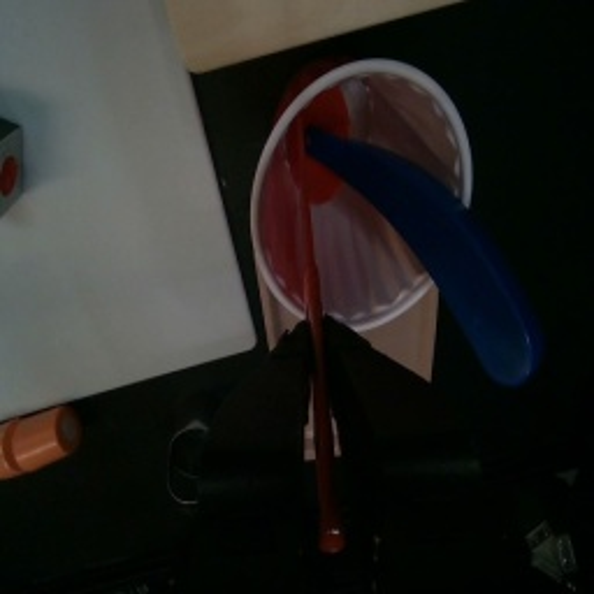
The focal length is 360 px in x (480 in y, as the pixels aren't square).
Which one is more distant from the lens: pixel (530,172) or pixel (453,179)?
Pixel (530,172).
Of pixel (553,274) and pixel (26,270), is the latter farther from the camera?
No.
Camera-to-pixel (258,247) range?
0.168 m.
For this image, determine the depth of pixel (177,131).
0.241 m.
